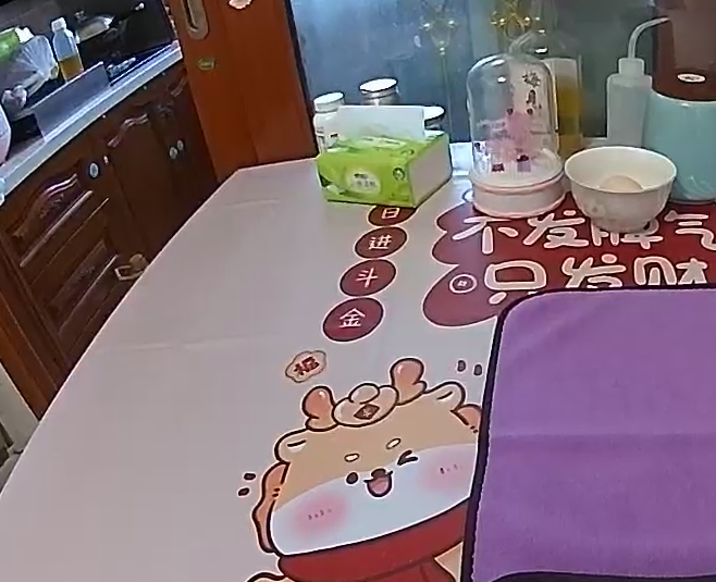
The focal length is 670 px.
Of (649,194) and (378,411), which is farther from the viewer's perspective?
(649,194)

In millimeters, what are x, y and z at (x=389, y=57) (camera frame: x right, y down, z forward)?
(29, -334, 919)

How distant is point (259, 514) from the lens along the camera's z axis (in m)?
0.452

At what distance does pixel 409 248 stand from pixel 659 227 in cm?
26.0

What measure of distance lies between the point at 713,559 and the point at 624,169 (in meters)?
0.450

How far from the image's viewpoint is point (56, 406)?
0.632m

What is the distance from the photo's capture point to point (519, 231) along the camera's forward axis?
684 mm

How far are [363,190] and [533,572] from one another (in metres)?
0.544

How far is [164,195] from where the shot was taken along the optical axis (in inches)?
82.08

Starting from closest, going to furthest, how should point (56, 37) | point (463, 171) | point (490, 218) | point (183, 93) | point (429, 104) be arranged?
point (490, 218), point (463, 171), point (429, 104), point (56, 37), point (183, 93)

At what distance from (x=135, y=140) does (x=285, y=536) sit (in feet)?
5.742

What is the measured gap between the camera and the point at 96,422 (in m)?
0.590

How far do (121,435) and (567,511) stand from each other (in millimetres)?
390

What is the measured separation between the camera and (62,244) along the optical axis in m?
1.627

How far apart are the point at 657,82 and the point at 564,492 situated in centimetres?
47.8

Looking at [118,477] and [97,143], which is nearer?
[118,477]

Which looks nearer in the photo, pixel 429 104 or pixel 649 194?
pixel 649 194

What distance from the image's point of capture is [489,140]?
2.316 feet

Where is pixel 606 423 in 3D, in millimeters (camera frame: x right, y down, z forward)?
(172, 91, 435)

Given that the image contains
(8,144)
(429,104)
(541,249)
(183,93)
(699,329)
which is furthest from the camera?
(183,93)

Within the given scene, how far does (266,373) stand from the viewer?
58.1 centimetres

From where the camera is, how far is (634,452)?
0.408 m

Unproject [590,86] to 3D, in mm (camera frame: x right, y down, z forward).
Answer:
(281, -274, 803)
